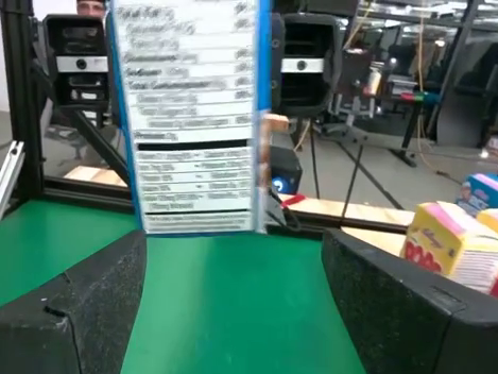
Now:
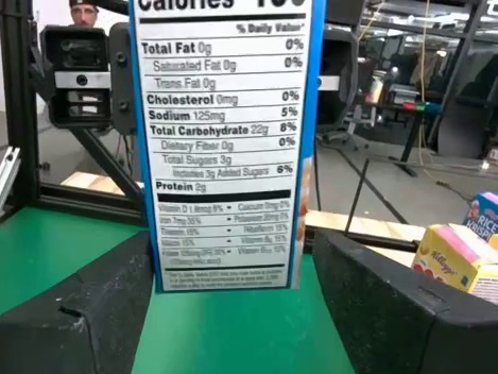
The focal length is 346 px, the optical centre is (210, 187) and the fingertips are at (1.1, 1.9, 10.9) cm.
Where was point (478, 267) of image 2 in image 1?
[463, 239]
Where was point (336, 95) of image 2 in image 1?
[320, 77]
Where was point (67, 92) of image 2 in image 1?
[68, 77]
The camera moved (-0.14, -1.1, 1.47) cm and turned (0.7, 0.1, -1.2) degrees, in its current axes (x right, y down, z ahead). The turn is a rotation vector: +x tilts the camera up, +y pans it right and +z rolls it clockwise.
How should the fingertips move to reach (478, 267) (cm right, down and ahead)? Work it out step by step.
Match in image 1: (463, 239)
Lens distortion: small
With the camera's turn undone = (463, 239) rotated by (-0.7, -0.1, 1.2) degrees = (461, 249)
Disparity in y = 249 - 267 = -18 px
Pixels from centre = 249 - 187 = 62 px
Depth = (focal length · move down - pixels from centre · move ahead) / disparity = (346 · (-1.1) - 62 · 1.47) / (-18) = (-380.6 - 91.14) / (-18) = -471.74 / (-18) = 26.2 cm
Right of the camera ≈ 20.6 cm
Down from the camera ≈ 6.1 cm
Offset = (right, down, depth) - fingertips = (20.6, 6.1, 26.2) - (1.1, 1.9, 10.9) = (19.5, 4.2, 15.3) cm
Between the fingers? no
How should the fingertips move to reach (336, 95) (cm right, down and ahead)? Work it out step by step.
Match in image 1: (320, 77)
Lens distortion: small, but there's too little parallax to triangulate reliably
Depth ≈ 21.5 cm
Right of the camera = (x - centre x) · depth / focal length = (336 - 210) · 21.5 / 346 = 7.8 cm
Down from the camera = (y - centre y) · depth / focal length = (95 - 187) · 21.5 / 346 = -5.7 cm
Offset = (right, down, depth) - fingertips = (7.8, -5.7, 21.5) - (1.1, 1.9, 10.9) = (6.7, -7.6, 10.6) cm
Between the fingers? no
